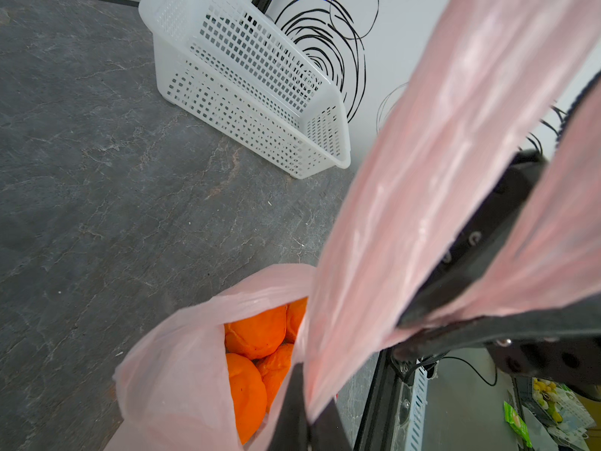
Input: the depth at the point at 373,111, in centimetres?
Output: 66.4 centimeters
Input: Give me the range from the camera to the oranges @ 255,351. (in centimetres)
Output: 26.0 centimeters
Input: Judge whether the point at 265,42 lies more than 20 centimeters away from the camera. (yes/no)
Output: yes
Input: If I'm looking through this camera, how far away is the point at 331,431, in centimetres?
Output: 6.1 centimeters
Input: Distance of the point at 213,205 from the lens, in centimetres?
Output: 36.5 centimeters
